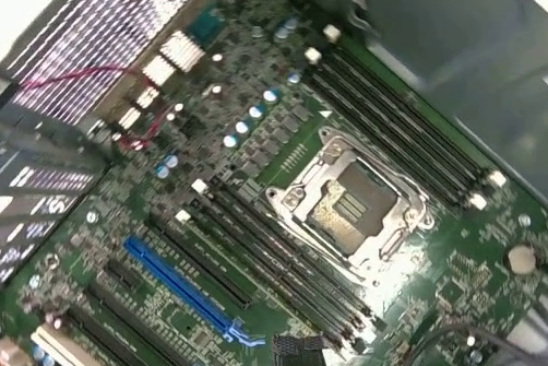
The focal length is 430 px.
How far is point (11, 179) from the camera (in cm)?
19.6
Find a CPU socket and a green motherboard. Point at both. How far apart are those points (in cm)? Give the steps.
CPU socket: pixel (349, 205), depth ~ 29.6 cm
Green motherboard: pixel (262, 113), depth ~ 29.6 cm
Gap across the image ~ 8.8 cm
Depth gap = 29.6 - 29.6 = 0.0 cm
Distance = sqrt(gap across the image**2 + depth gap**2) = sqrt(8.8**2 + 0.0**2) = 8.8 cm
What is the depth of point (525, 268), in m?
0.296
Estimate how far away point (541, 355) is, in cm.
30.9
